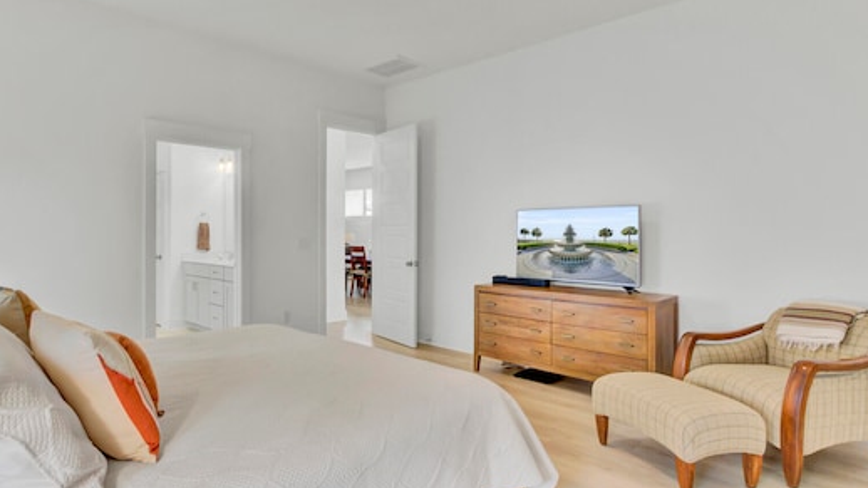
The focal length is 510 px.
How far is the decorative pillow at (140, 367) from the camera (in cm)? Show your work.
Endpoints: (109, 330), (162, 415)
True size ≈ 33.0 cm
Apparent size = √((162 − 109)² + (415 − 330)²) = 100 px
Depth = focal length × true size ÷ apparent size = 510 × 33.0 ÷ 100 = 168.3 cm
